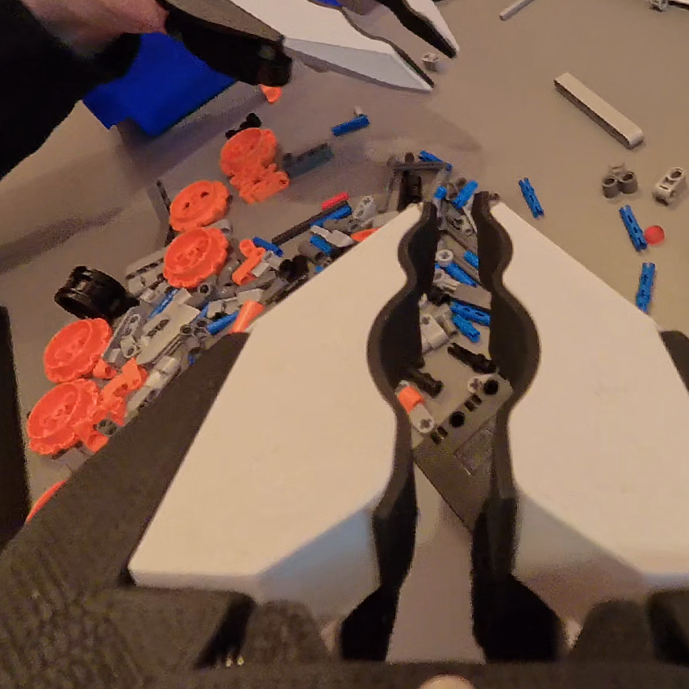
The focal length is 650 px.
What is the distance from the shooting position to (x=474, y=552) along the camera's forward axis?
221 mm

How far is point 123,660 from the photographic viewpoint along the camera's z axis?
0.210 ft

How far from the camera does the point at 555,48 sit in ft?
1.131

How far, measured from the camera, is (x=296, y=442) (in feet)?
0.265

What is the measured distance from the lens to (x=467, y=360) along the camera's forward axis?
261 mm

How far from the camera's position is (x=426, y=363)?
27.6cm

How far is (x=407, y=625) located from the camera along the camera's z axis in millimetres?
225

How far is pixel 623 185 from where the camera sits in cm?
26.5
